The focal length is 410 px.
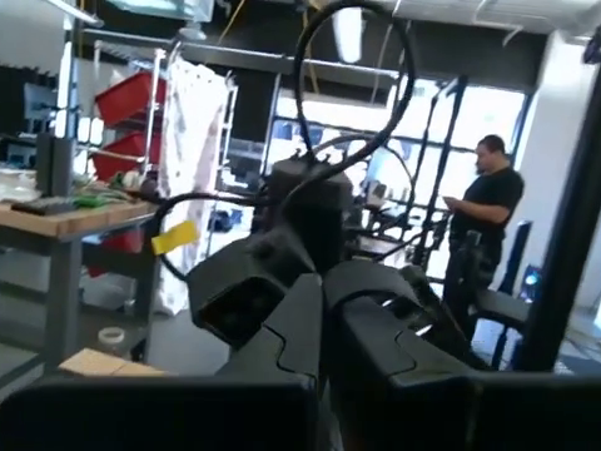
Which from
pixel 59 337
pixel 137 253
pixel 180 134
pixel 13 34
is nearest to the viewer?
pixel 59 337

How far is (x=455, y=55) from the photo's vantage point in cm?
454.0

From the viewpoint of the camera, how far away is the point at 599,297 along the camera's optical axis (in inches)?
164.37

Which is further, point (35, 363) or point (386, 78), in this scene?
point (386, 78)

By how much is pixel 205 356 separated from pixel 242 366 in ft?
8.48

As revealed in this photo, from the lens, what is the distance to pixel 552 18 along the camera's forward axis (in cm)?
395.5

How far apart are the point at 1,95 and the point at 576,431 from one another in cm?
514.7

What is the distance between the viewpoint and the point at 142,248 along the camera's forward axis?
1839 mm

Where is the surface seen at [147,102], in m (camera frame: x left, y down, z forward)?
(0.967, -0.776, 2.519)

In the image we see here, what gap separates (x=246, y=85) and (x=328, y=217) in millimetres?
4792

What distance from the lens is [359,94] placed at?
485.8 cm

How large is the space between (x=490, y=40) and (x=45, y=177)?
468.4 centimetres

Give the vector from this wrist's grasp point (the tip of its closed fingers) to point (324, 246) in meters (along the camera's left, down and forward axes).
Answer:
(-0.010, -0.006, 0.176)

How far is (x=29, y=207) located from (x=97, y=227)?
0.20 meters

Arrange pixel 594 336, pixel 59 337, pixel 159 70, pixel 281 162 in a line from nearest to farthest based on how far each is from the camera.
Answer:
pixel 281 162
pixel 59 337
pixel 159 70
pixel 594 336

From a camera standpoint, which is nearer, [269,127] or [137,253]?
[137,253]

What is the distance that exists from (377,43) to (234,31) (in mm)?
1679

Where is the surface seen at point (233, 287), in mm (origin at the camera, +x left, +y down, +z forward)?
(36, 33, 213)

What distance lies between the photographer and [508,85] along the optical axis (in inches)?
177.27

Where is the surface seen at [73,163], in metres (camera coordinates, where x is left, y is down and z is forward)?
(0.779, -0.212, 1.357)

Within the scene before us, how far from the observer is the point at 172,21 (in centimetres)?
477.6

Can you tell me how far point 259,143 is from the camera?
4.76 m

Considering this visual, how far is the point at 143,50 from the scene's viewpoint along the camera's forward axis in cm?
260.6

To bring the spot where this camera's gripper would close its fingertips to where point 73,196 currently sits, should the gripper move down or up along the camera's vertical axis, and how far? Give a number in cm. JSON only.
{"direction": "up", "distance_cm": 12.2}

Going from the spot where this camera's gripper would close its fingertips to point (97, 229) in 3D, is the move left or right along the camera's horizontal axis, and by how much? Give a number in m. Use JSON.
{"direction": "left", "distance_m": 0.664}

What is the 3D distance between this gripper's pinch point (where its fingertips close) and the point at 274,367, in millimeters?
50

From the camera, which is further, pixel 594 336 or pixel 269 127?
pixel 269 127
